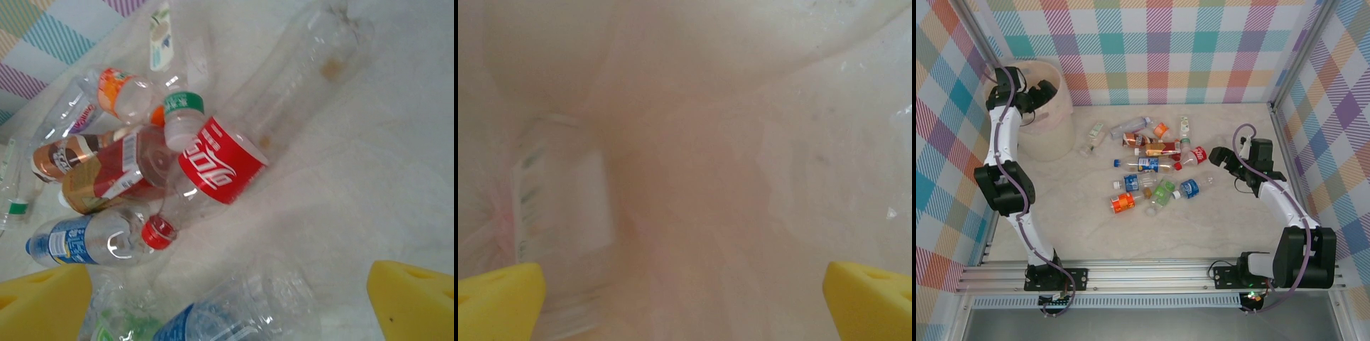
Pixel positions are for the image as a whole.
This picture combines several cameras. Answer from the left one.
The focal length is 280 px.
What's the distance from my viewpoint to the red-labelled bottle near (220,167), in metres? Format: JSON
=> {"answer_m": 0.21}
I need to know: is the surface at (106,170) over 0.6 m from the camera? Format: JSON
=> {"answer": false}
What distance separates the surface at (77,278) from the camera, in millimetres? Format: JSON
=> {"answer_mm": 86}
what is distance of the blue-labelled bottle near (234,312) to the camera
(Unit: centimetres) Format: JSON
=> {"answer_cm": 20}
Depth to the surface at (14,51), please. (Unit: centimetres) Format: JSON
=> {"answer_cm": 51}
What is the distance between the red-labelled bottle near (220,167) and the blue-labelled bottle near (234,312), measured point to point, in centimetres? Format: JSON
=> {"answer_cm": 11}
